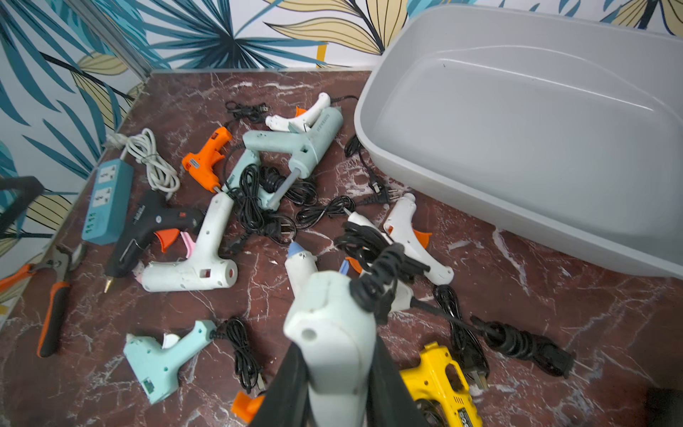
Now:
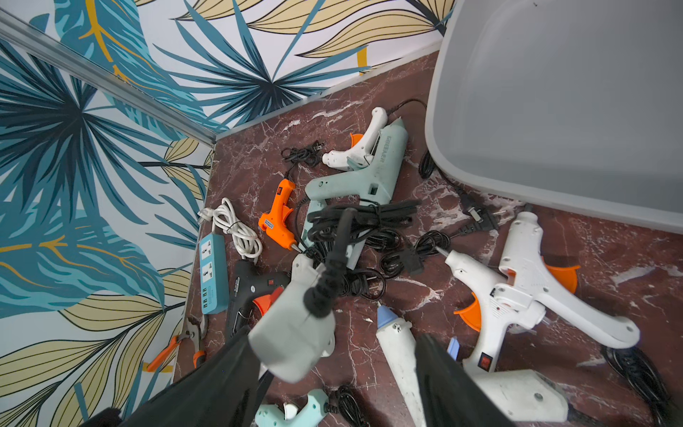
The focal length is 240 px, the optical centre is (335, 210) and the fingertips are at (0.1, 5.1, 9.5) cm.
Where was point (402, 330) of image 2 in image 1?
[306, 257]
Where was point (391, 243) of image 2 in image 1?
[309, 197]
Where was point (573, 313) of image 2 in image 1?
[421, 258]
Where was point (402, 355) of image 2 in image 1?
[303, 275]
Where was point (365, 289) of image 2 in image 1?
[278, 232]
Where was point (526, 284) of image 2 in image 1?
[397, 236]
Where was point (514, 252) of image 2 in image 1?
[395, 215]
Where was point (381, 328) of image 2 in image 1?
[289, 256]
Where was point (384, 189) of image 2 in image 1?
[313, 152]
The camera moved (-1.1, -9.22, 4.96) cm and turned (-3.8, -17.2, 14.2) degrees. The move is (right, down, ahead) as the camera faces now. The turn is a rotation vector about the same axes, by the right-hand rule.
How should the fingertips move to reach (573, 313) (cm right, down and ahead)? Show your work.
In image 1: (421, 258)
Lens distortion: small
With the camera's turn undone = (421, 258) rotated by (3.8, 17.2, -14.2) degrees = (523, 213)
Shift in y = 213 - 313 = -100 px
Pixels from centre = 213 - 210 = 3 px
Depth = (focal length · move down - pixels from centre · move ahead) / shift = (240 · (-9.22) - 3 · 4.96) / (-100) = (-2212.8 - 14.88) / (-100) = -2227.68 / (-100) = 22.3 cm
Right of the camera ≈ 22.2 cm
Down from the camera ≈ 9.0 cm
From the fingertips = (right, down, depth) - fingertips = (22.2, 9.0, 22.3) - (0.1, 5.1, 9.5) = (22.1, 3.9, 12.8) cm
Between the fingers? no
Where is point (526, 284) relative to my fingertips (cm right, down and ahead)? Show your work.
In image 1: (397, 236)
Lens distortion: small
With the camera's turn undone = (397, 236) rotated by (3.8, 17.2, -14.2) degrees = (485, 195)
Shift in y = 195 - 284 = -89 px
Pixels from centre = 195 - 210 = -15 px
Depth = (focal length · move down - pixels from centre · move ahead) / shift = (240 · (-9.22) - (-15) · 4.96) / (-89) = (-2212.8 - (-74.4)) / (-89) = -2138.4 / (-89) = 24.0 cm
Right of the camera ≈ 19.1 cm
Down from the camera ≈ 6.9 cm
From the fingertips = (right, down, depth) - fingertips = (19.1, 6.9, 24.0) - (0.1, 5.1, 9.5) = (19.0, 1.8, 14.5) cm
Between the fingers? no
